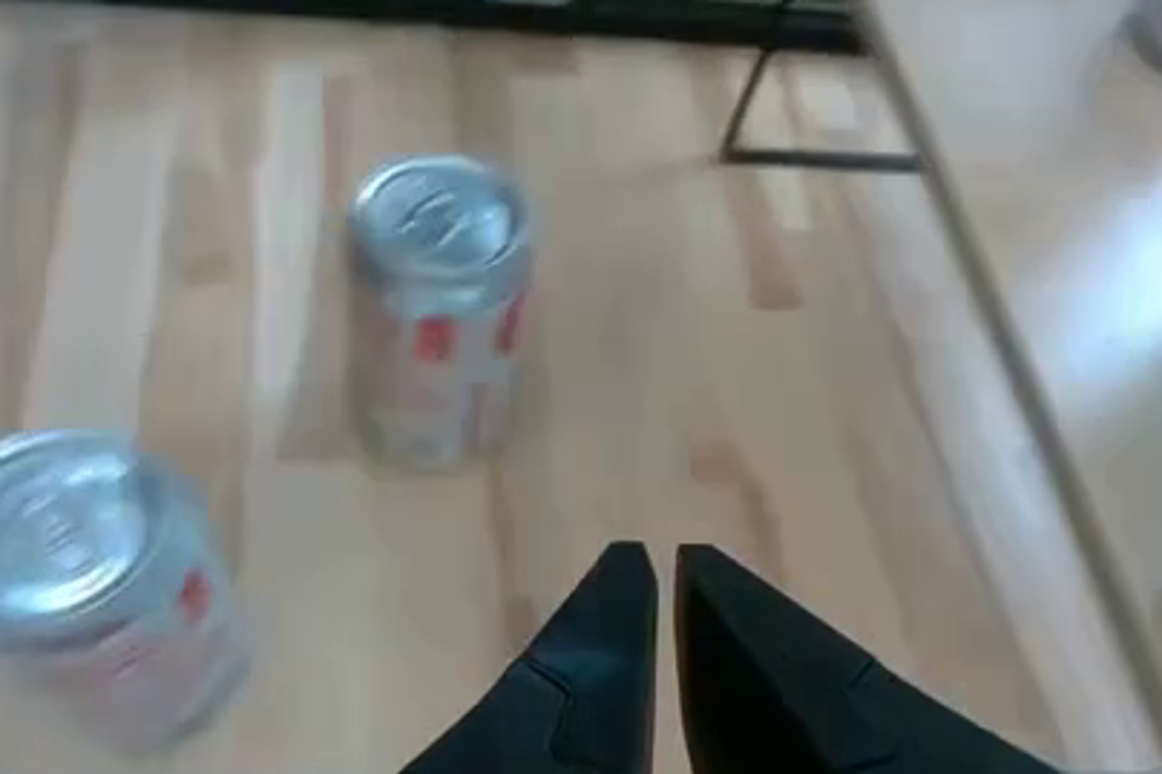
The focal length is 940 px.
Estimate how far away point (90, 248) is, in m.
0.415
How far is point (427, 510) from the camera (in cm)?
38.0
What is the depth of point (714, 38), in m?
0.565
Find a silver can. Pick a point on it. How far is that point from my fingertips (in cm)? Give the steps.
Where the fingertips would meet: pixel (682, 588), depth ≈ 10.9 cm
Silver can: pixel (435, 214), depth ≈ 30.2 cm
Forward = object depth - fingertip depth = 30.2 - 10.9 = 19.3 cm
Right of the fingertips ≈ -6.1 cm
Down from the fingertips ≈ -8.8 cm
Distance = √(forward² + right² + down²) = √(19.3² + (-6.1)² + (-8.8)²) = 22.1 cm
